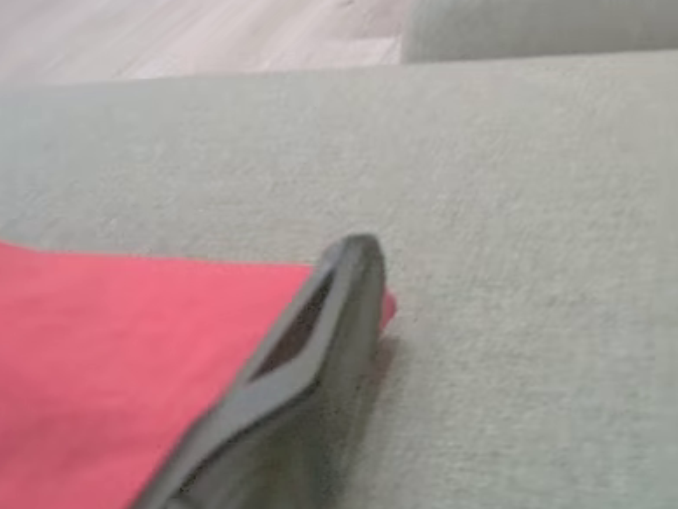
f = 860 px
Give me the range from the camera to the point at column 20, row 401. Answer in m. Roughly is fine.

Close to 0.20 meters.

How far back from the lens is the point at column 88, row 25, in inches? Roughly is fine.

68 inches.

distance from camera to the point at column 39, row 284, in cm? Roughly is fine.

Maybe 23 centimeters.

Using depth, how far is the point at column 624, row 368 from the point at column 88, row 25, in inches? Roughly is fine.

66 inches or so.

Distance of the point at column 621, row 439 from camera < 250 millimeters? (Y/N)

Y.

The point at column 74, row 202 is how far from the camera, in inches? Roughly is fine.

Looks like 14 inches.

